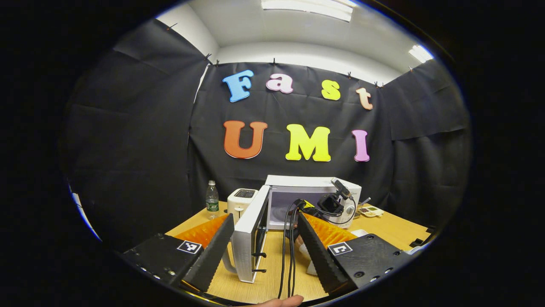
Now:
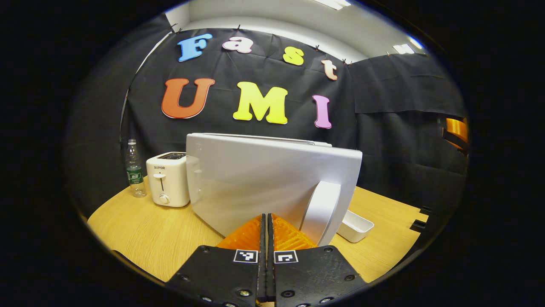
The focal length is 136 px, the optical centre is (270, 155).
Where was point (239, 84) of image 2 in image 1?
[288, 127]
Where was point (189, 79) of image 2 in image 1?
[244, 122]
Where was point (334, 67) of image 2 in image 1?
[368, 95]
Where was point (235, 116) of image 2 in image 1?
[287, 157]
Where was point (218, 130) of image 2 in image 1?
[274, 170]
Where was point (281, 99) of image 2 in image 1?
[325, 138]
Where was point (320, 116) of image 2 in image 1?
[359, 150]
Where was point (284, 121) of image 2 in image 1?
[328, 158]
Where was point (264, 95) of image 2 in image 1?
[310, 136]
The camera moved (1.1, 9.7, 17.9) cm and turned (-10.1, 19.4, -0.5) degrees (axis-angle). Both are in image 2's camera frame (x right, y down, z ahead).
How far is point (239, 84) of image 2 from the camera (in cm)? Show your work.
Match in image 1: (288, 127)
Lens distortion: too large to triangulate
Depth ~ 72.1 cm
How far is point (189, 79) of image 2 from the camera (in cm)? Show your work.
Match in image 1: (244, 122)
Lens distortion: too large to triangulate
Depth ~ 58.8 cm
